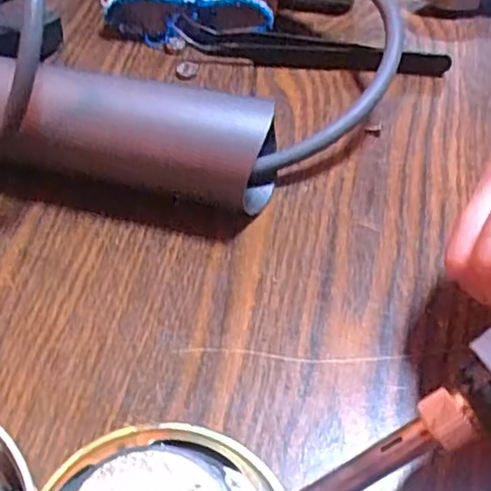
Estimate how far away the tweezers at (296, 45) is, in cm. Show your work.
Opposite edges: (175, 35), (447, 71)
Real span parallel to the image plane ≈ 12.0 cm
Apparent span = sqrt((447 - 175)^2 + (71 - 35)^2) = 274 px
Focal length ≈ 670 px
Depth = focal length * real span / apparent span = 670 * 12.0 / 274 = 29.3 cm
